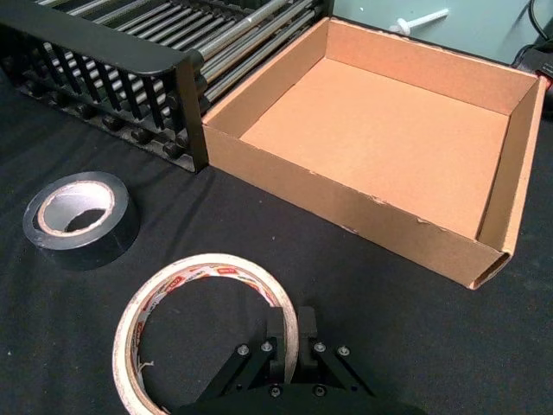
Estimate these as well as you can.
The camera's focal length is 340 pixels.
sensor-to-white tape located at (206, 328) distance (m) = 0.182
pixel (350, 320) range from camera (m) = 0.186
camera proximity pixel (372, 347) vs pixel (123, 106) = pixel (372, 347)
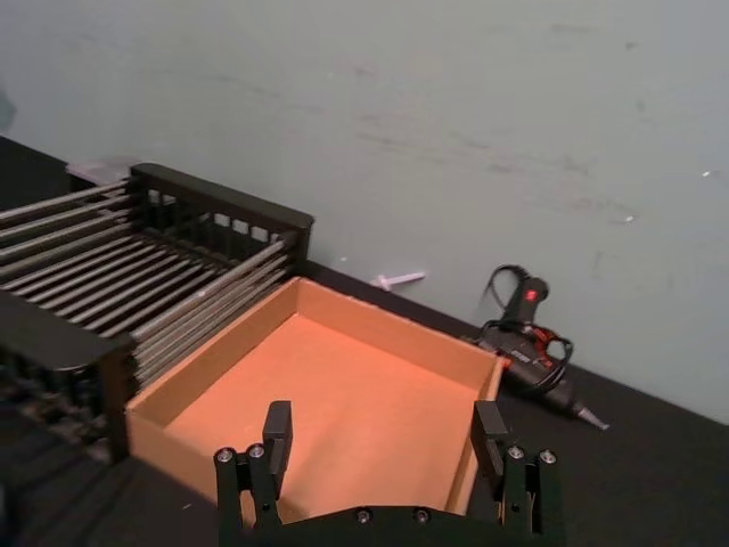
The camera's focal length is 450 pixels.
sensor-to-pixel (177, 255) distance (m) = 0.477
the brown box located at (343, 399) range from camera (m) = 0.353
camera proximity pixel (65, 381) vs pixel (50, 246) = pixel (65, 381)
